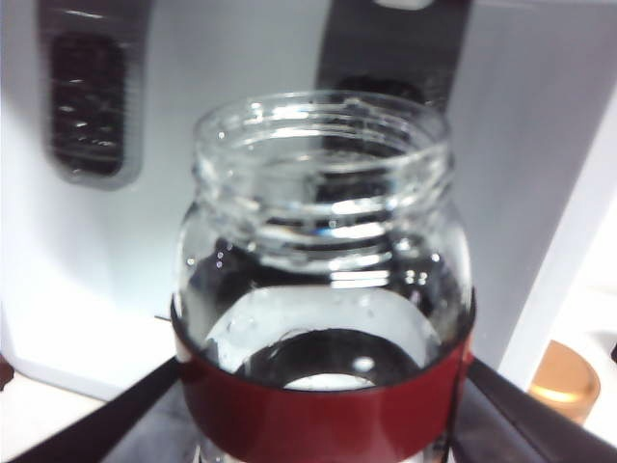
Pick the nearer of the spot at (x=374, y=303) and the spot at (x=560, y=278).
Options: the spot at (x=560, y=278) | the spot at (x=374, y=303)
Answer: the spot at (x=374, y=303)
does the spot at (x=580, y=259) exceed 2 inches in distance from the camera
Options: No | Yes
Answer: Yes
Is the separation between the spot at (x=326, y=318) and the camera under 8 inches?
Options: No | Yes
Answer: Yes
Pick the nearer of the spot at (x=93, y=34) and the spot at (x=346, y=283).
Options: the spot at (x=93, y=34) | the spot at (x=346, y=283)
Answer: the spot at (x=346, y=283)
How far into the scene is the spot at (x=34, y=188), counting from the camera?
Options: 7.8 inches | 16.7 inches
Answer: 7.8 inches
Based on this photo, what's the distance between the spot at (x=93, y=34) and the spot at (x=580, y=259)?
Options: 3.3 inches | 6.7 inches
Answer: 6.7 inches
